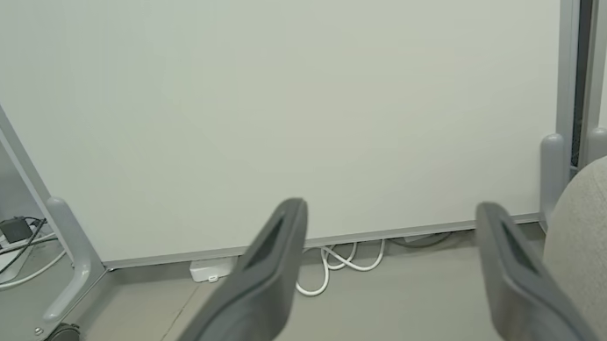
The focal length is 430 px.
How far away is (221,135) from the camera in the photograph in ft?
2.637

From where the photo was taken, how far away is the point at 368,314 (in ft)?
2.468

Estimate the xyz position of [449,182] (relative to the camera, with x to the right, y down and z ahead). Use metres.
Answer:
(0.266, 0.022, 0.757)

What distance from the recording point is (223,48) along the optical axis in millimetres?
730

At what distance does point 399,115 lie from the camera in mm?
718

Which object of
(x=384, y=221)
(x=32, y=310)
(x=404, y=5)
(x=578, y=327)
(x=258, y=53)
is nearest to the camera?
(x=578, y=327)

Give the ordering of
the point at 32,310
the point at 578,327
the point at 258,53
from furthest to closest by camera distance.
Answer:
1. the point at 32,310
2. the point at 258,53
3. the point at 578,327

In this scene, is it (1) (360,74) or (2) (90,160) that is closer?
(1) (360,74)

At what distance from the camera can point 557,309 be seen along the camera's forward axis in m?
0.065

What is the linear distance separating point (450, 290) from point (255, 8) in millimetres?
578

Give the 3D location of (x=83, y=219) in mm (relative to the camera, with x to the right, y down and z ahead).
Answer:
(-435, 101, 958)

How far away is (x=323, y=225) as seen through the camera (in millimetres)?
853

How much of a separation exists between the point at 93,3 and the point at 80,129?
0.228 m

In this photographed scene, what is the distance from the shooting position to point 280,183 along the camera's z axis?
828 mm

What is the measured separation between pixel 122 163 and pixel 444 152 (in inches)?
23.29

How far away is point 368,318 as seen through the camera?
74.4 centimetres

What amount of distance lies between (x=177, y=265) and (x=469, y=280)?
0.667 meters

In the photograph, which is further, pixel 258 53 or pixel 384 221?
pixel 384 221

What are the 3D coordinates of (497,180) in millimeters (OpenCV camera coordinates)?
(353, 16, 736)

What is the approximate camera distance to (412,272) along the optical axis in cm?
81.9

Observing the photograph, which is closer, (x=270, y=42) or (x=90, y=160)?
(x=270, y=42)

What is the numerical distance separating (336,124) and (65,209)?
0.580 meters

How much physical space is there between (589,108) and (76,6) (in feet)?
2.754
